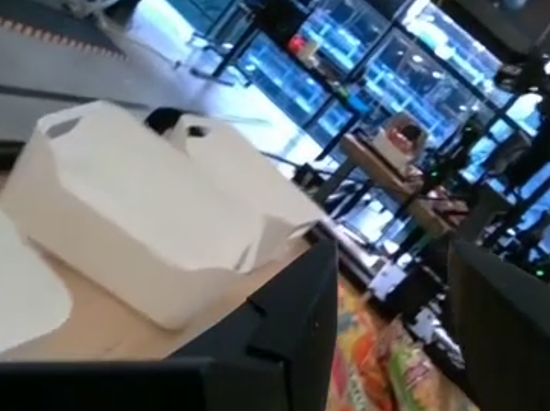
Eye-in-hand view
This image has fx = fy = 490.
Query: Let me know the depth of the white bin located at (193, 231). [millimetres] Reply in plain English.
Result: The white bin located at (193, 231) is at a depth of 487 mm.
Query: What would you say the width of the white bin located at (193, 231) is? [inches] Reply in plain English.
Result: The white bin located at (193, 231) has a width of 7.0 in.
